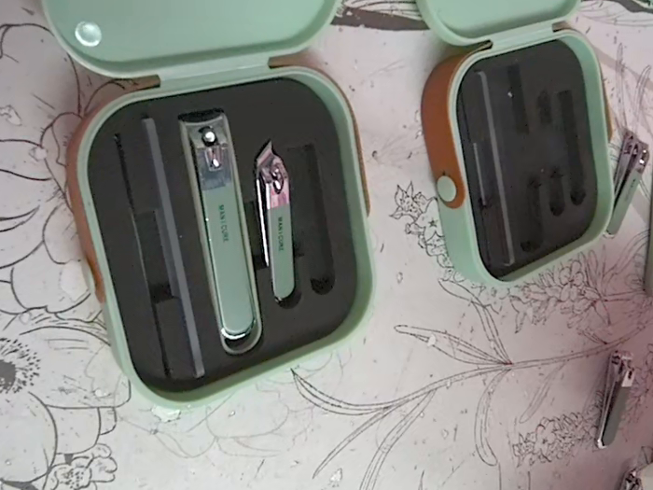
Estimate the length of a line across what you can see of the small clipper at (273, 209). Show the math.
Physical size ~ 5.8 cm
Opposite edges: (270, 143), (279, 299)
Size in the image = sqrt((279 - 270)**2 + (299 - 143)**2) = 156 px
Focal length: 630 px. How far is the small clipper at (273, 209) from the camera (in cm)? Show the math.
Distance = focal length * physical size / size in the image = 630 * 5.8 / 156 = 23.4 cm
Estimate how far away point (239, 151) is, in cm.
23.7
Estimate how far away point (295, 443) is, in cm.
27.3
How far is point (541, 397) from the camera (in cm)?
35.4
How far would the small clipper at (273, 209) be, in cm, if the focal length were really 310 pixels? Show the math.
Distance = focal length * physical size / size in the image = 310 * 5.8 / 156 = 11.5 cm
